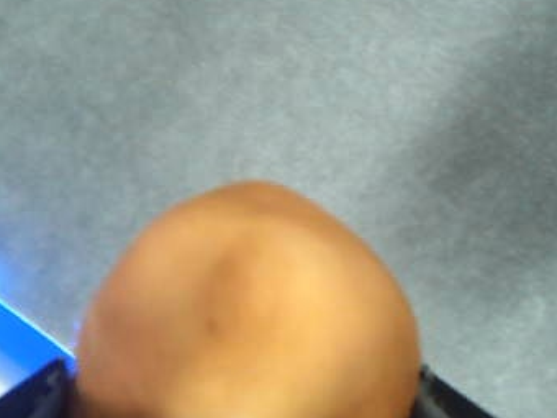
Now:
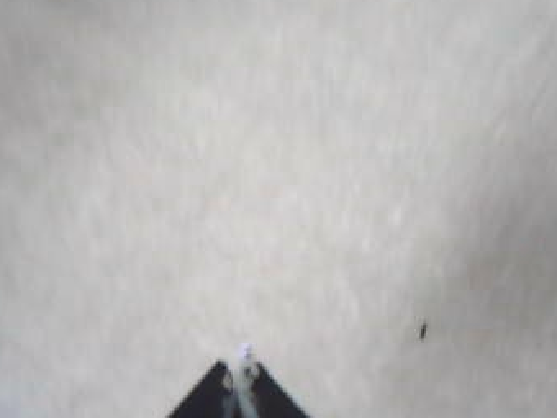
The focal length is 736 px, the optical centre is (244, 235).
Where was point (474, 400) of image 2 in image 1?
out of view
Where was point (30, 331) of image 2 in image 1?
hidden
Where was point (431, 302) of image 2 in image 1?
out of view
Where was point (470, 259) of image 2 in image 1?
out of view
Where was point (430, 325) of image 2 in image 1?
out of view
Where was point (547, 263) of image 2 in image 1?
out of view
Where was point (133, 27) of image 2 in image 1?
out of view
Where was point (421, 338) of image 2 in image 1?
out of view
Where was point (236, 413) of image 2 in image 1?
on the gripper
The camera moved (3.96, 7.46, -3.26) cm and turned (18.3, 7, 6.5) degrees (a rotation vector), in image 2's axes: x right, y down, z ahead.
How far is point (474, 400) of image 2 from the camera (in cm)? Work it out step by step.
Match in image 1: out of view, so can't triangulate
Depth ≈ 29.4 cm
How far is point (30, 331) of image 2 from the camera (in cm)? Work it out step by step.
Match in image 1: hidden, so can't triangulate
Depth ≈ 29.6 cm
